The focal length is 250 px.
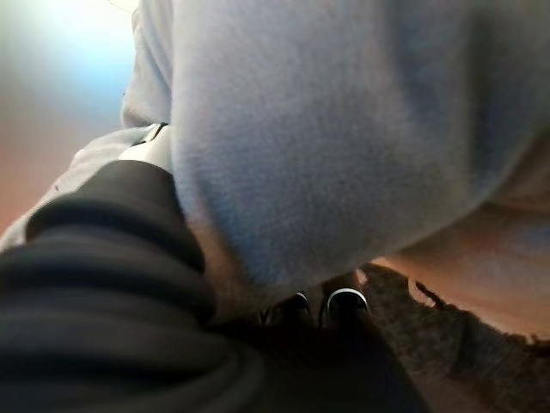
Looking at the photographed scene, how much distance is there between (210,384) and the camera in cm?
4.9

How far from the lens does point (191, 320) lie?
54mm

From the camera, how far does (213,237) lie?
0.064m

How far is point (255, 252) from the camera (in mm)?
65

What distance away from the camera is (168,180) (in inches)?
2.56

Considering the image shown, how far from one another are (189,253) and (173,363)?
2.1 cm

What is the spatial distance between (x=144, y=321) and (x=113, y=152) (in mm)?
65

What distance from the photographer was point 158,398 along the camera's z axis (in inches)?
1.71

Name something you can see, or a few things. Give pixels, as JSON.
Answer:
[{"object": "cushion", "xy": [344, 130]}]

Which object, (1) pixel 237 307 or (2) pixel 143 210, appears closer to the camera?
(2) pixel 143 210

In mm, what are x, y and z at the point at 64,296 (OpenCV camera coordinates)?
(-32, 15, 43)

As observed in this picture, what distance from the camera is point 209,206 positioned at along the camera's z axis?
6.3 cm

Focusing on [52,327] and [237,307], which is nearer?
[52,327]

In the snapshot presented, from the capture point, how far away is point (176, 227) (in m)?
0.055

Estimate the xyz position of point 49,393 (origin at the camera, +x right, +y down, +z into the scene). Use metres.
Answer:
(-0.032, 0.029, 0.039)

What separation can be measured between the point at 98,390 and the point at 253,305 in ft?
0.133
